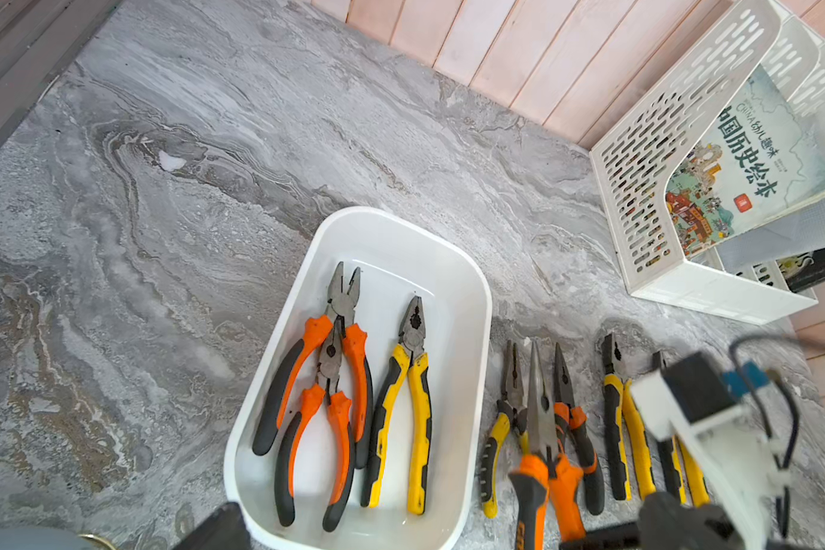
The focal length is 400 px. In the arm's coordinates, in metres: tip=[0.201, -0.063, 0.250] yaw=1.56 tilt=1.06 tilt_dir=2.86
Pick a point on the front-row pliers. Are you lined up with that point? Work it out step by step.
Front-row pliers: pixel (325, 386)
Spot straight below the gripper: (297, 528)
Offset right in the image ≈ 0.004 m
Offset up in the image ≈ 0.095 m
Image right, in the arm's axes = (cos(yaw), sin(yaw)) = (cos(1.56), sin(1.56)) = (0.011, 1.000)
Image up, in the arm's axes = (-sin(yaw), cos(yaw)) = (-1.000, 0.011)
Move = offset right * image right + offset up * image up = 0.004 * (0.011, 1.000) + 0.095 * (-1.000, 0.011) = (-0.095, 0.005) m
Goal = tip + move = (0.201, -0.063) + (-0.095, 0.005) = (0.106, -0.058) m
Length of the move = sqrt((-0.095)^2 + 0.005^2) = 0.095 m
Lined up (within 0.02 m)? 0.095 >= 0.02, so no
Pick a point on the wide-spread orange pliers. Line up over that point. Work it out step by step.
Wide-spread orange pliers: pixel (341, 299)
Spot straight below the gripper: (297, 528)
Offset right in the image ≈ 0.006 m
Offset up in the image ≈ 0.168 m
Image right, in the arm's axes = (cos(yaw), sin(yaw)) = (cos(1.56), sin(1.56)) = (0.011, 1.000)
Image up, in the arm's axes = (-sin(yaw), cos(yaw)) = (-1.000, 0.011)
Move = offset right * image right + offset up * image up = 0.006 * (0.011, 1.000) + 0.168 * (-1.000, 0.011) = (-0.168, 0.008) m
Goal = tip + move = (0.201, -0.063) + (-0.168, 0.008) = (0.033, -0.055) m
Length of the move = sqrt((-0.168)^2 + 0.008^2) = 0.168 m
Already lined up (within 0.02 m)? 0.168 >= 0.02, so no
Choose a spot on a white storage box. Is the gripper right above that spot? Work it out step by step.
White storage box: pixel (380, 538)
Spot straight below the gripper: (297, 528)
Offset right in the image ≈ 0.062 m
Offset up in the image ≈ -0.005 m
Image right, in the arm's axes = (cos(yaw), sin(yaw)) = (cos(1.56), sin(1.56)) = (0.011, 1.000)
Image up, in the arm's axes = (-sin(yaw), cos(yaw)) = (-1.000, 0.011)
Move = offset right * image right + offset up * image up = 0.062 * (0.011, 1.000) + (-0.005) * (-1.000, 0.011) = (0.006, 0.062) m
Goal = tip + move = (0.201, -0.063) + (0.006, 0.062) = (0.207, -0.001) m
Length of the move = sqrt(0.006^2 + 0.062^2) = 0.062 m
Lined up (within 0.02 m)? 0.062 >= 0.02, so no
